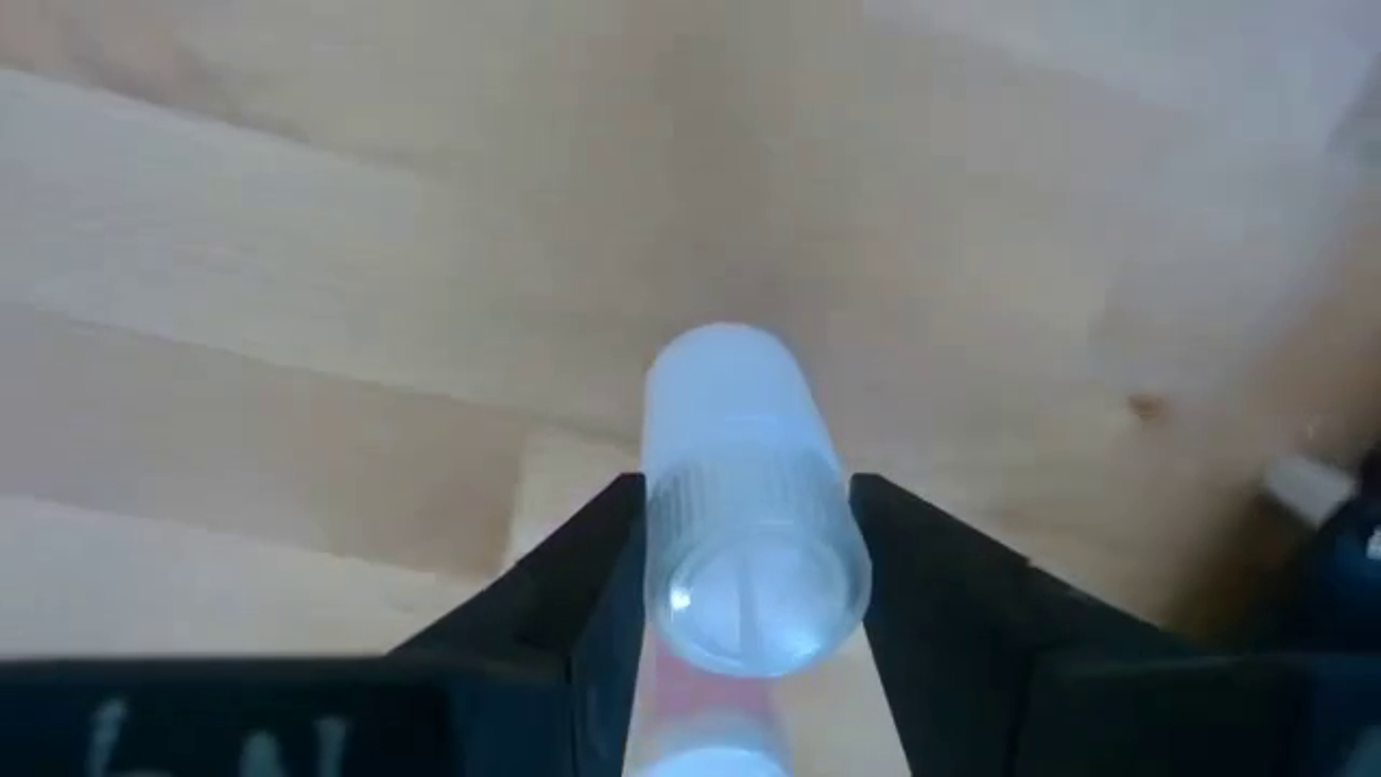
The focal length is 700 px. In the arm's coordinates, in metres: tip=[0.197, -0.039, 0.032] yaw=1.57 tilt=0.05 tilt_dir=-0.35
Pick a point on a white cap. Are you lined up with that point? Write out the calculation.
White cap: pixel (743, 573)
Spot straight below the gripper: (754, 501)
Offset right in the image ≈ -0.003 m
Offset up in the image ≈ 0.003 m
Image right, in the arm's axes = (cos(yaw), sin(yaw)) = (cos(1.57), sin(1.57)) = (0.001, 1.000)
Image up, in the arm's axes = (-sin(yaw), cos(yaw)) = (-1.000, 0.001)
Move = offset right * image right + offset up * image up = -0.003 * (0.001, 1.000) + 0.003 * (-1.000, 0.001) = (-0.003, -0.003) m
New position = tip + move = (0.197, -0.039) + (-0.003, -0.003) = (0.194, -0.042) m
Length of the move = sqrt((-0.003)^2 + (-0.003)^2) = 0.004 m
Lined up (within 0.02 m)? 0.004 < 0.02, so yes
